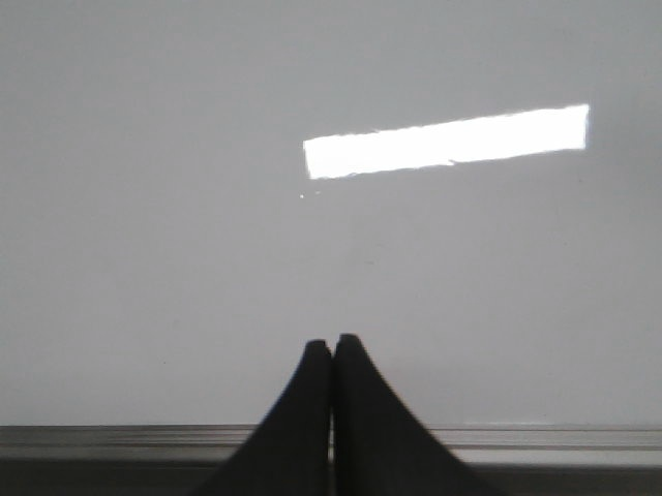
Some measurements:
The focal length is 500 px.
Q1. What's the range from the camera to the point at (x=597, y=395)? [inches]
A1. 9.8 inches.

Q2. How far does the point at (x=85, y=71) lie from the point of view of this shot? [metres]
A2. 0.344 metres.

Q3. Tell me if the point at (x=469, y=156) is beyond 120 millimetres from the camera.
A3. Yep.

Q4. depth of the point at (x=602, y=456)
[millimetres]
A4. 239 millimetres.

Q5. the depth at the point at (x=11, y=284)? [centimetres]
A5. 31.8 centimetres.

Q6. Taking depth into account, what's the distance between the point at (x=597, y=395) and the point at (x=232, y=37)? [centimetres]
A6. 29.7 centimetres.

